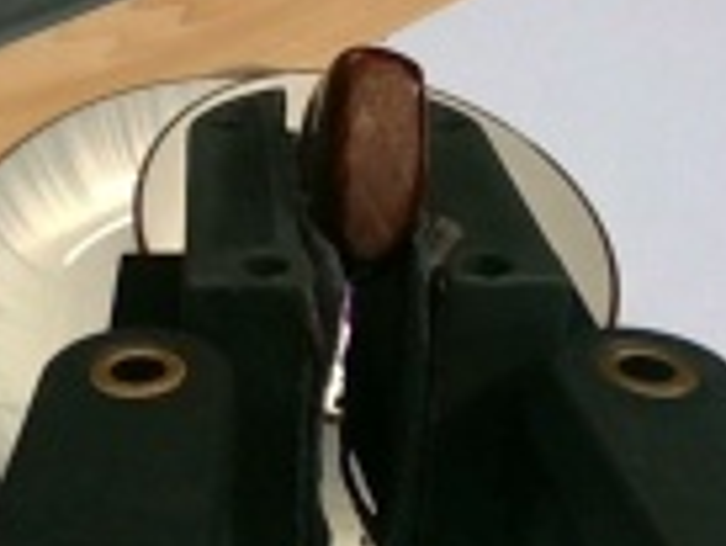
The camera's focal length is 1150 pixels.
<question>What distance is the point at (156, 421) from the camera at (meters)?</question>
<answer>0.069m.</answer>
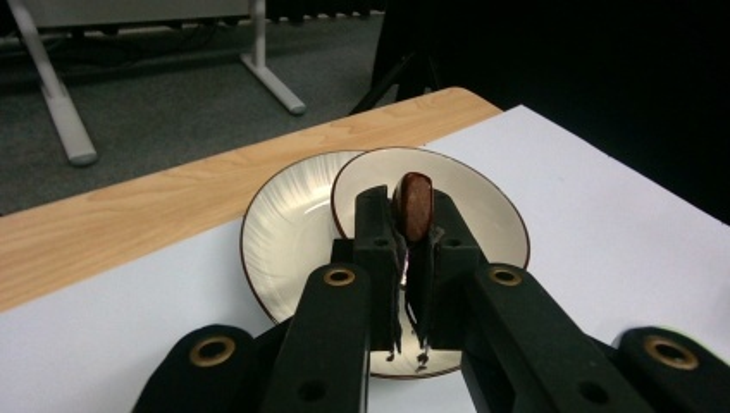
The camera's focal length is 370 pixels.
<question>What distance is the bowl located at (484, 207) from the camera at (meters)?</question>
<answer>0.235m.</answer>
